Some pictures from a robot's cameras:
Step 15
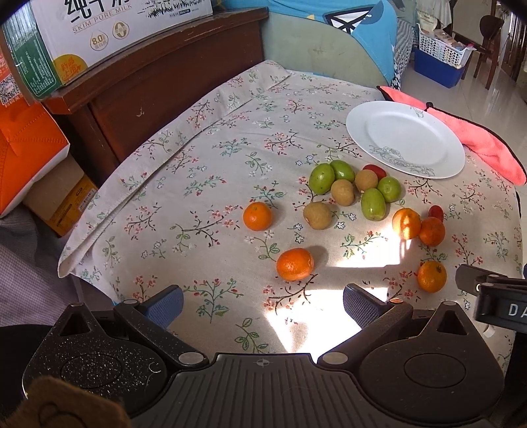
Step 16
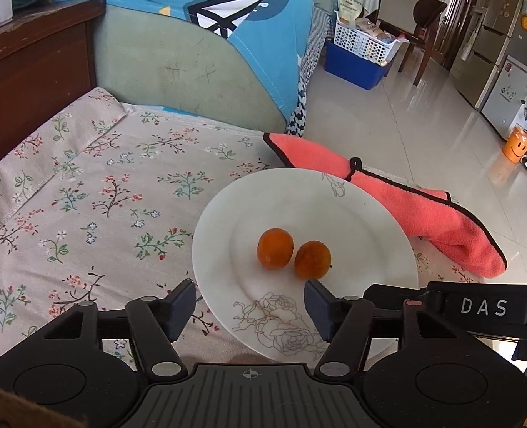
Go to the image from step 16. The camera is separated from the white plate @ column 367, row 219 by 28.2 cm.
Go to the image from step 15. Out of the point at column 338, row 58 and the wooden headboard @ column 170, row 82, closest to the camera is the wooden headboard @ column 170, row 82.
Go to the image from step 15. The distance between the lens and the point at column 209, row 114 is 38.2 cm.
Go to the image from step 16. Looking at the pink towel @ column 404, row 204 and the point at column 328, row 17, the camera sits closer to the pink towel @ column 404, row 204.
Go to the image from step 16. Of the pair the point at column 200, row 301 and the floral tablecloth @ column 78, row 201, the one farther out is the floral tablecloth @ column 78, row 201.
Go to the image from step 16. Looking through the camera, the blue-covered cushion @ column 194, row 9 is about 28.4 cm away.
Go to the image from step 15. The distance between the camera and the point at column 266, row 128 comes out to 36.0 cm.
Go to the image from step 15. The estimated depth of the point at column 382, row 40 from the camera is 35.6 cm.
